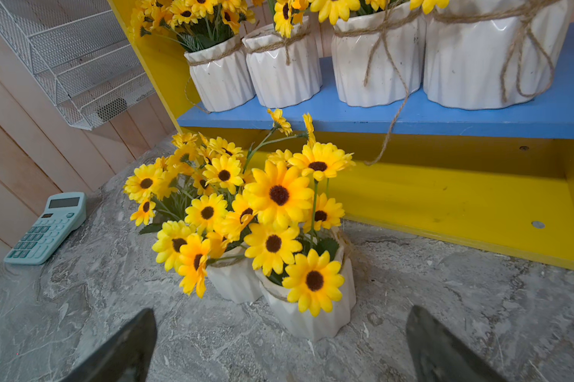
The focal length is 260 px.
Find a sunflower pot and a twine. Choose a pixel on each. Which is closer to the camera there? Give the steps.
Sunflower pot: pixel (286, 83), depth ≈ 31.6 cm
Twine: pixel (526, 12), depth ≈ 16.9 cm
Comparison: 16.9 < 31.6
Closer: twine
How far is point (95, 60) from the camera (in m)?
0.591
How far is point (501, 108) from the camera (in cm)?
21.0
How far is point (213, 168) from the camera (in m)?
0.247
